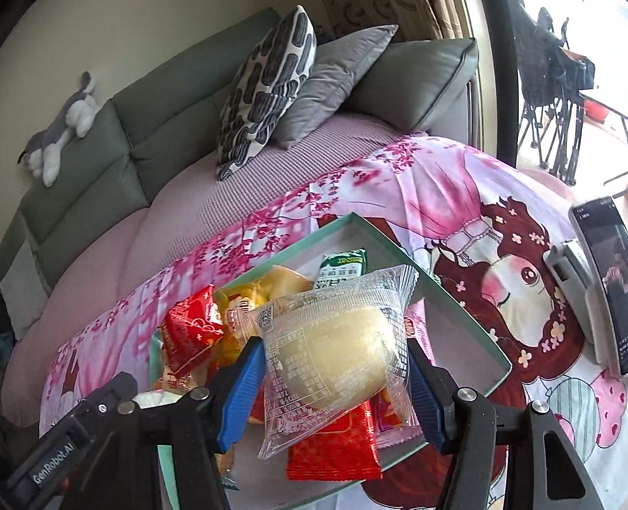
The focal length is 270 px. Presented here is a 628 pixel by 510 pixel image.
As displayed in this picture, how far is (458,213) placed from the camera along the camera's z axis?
0.903 feet

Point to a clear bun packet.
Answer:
(334, 355)

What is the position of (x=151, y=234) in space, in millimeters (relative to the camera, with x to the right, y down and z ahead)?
(-375, -51, 533)

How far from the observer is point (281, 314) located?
4.33 inches

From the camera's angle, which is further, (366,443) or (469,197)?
(469,197)

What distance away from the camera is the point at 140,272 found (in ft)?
1.522

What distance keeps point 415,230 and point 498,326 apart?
0.463 feet

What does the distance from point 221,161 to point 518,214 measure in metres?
0.571

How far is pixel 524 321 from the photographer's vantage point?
0.164 metres

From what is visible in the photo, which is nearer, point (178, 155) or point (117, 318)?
point (117, 318)

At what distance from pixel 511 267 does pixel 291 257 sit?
0.752ft

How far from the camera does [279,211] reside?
1.304ft

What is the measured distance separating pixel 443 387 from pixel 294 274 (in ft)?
0.597

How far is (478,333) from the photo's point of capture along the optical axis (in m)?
0.159

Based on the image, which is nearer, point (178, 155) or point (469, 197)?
point (469, 197)

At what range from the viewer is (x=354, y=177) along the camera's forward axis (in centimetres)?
39.3

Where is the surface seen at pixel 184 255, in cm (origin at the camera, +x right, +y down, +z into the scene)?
(-23.0, -0.2, 43.4)

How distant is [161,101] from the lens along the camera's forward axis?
0.777m
